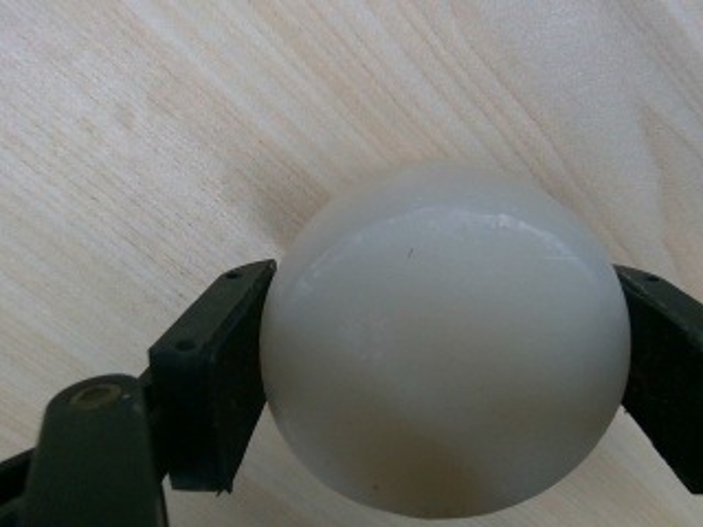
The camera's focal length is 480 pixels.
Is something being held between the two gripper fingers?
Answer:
Yes, it is
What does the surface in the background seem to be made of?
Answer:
Light wood, or a wood-look material
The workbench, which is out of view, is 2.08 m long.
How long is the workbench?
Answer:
2.08 m
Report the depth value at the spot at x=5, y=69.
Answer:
4.5 in
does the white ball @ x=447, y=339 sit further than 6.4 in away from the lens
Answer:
no
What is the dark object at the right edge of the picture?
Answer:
A gripper finger
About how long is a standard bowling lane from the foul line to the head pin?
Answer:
It is about 18.3 metres, or 60 feet, long.
